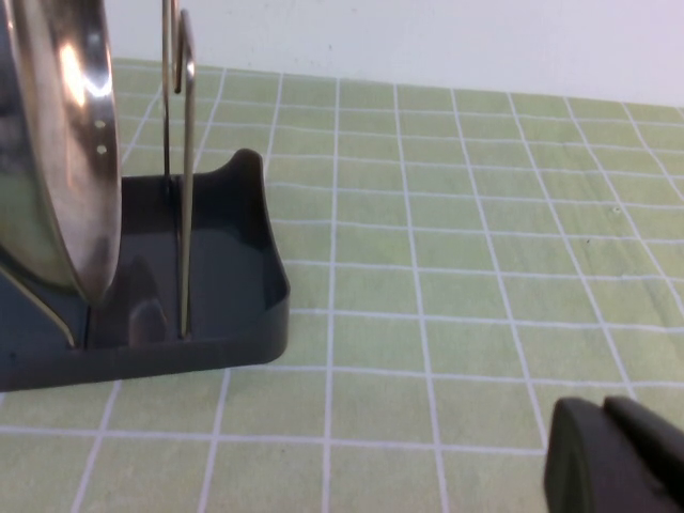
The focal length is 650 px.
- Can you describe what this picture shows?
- A dark rack with thin metal rods holds a shiny round metal object on a pale green surface with a grid of white lines, with a blurry dark gripper part in the lower right corner.
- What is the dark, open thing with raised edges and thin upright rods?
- A dark plastic rack or tray
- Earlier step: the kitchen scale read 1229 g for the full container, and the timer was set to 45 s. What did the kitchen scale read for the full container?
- 1229 g
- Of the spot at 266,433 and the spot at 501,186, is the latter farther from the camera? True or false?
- True
